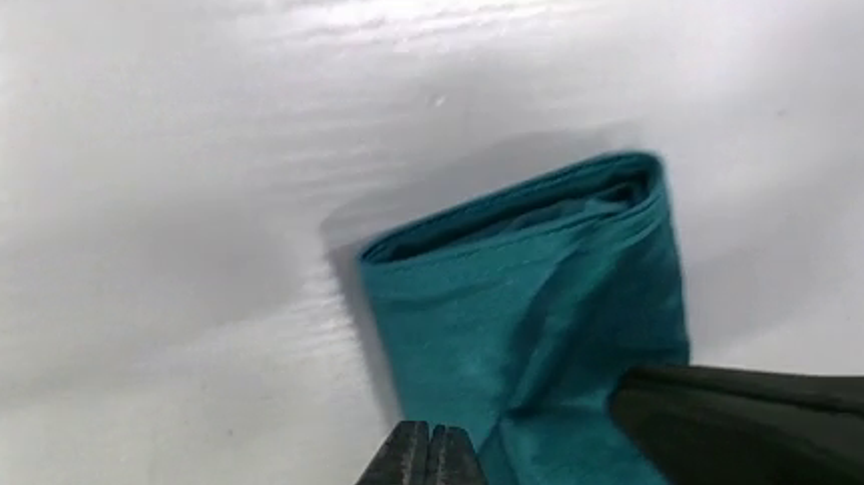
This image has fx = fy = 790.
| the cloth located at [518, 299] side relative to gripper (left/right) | right |
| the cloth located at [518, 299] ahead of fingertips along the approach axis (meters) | 0.05 |
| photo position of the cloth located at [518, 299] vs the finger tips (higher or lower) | higher |
